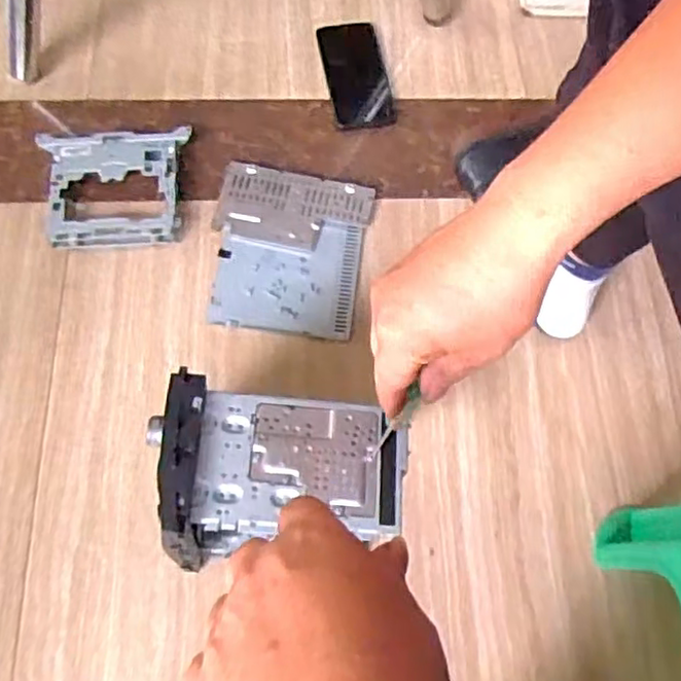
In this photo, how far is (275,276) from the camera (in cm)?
75.5

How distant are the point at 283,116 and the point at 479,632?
62.0 cm

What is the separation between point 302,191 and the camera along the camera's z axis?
787 mm

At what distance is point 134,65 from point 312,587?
2.690 feet

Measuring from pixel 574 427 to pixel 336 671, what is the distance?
0.576 m

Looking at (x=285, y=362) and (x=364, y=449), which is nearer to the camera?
(x=364, y=449)

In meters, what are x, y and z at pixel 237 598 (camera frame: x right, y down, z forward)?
(-0.037, 0.093, 0.240)

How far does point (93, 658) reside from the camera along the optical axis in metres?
0.607

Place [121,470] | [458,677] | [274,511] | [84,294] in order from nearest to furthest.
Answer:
[274,511]
[458,677]
[121,470]
[84,294]

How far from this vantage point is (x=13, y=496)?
0.655m

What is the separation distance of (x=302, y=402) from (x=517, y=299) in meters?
0.228

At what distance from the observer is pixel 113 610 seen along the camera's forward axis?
62.4 cm

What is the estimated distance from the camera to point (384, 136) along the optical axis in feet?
2.707

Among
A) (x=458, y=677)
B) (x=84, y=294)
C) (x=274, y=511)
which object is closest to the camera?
(x=274, y=511)

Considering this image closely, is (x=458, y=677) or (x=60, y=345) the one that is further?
(x=60, y=345)

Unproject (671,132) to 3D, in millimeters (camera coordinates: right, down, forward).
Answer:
(143, -90, 289)

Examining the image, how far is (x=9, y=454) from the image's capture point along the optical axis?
66.7 centimetres

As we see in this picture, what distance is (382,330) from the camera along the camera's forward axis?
1.125 ft

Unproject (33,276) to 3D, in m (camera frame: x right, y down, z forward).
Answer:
(-0.345, -0.072, 0.751)

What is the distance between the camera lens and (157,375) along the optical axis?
708 mm

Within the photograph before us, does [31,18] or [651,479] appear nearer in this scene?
[651,479]

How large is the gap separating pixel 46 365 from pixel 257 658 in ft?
1.885

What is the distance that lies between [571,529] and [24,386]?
57.5cm
